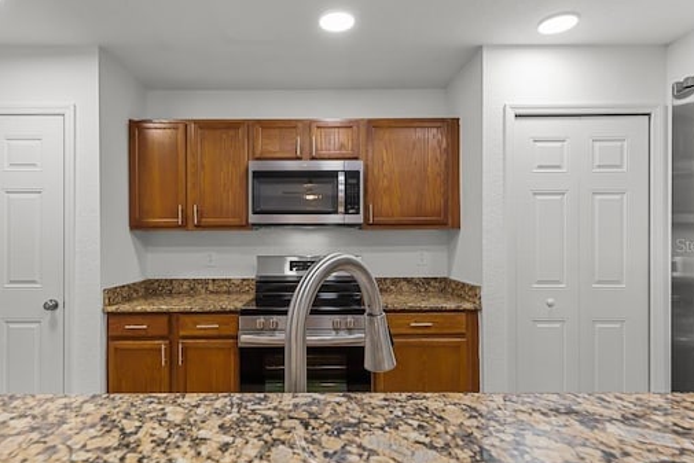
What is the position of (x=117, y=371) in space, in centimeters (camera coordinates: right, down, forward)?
(-138, 84, 279)

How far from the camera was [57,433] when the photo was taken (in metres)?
0.47

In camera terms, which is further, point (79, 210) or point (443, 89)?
point (443, 89)

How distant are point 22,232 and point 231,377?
1516 millimetres

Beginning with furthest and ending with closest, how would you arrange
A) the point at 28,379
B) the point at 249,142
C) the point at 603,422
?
the point at 249,142 > the point at 28,379 > the point at 603,422

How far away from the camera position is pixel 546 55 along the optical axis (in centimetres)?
299

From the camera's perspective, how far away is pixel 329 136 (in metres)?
3.37

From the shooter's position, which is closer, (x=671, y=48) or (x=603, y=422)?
(x=603, y=422)

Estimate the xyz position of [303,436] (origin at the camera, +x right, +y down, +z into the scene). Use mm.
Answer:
(-45, 207, 480)

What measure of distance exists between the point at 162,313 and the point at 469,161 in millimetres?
2161

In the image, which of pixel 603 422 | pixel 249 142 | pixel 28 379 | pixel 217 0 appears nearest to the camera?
pixel 603 422

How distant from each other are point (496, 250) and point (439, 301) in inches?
19.8

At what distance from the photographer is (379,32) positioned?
2.73 m

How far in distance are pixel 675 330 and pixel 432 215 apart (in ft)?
5.03

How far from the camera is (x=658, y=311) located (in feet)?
9.77

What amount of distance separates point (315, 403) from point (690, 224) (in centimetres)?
277

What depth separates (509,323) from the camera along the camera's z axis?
9.61ft

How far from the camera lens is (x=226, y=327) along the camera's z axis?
2908mm

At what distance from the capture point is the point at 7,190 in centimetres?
276

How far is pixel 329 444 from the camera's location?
0.46m

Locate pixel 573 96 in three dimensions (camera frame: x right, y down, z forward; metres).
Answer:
(1.35, -0.80, 2.99)

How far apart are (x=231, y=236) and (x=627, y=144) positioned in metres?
2.69

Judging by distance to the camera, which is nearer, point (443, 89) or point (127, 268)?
point (127, 268)
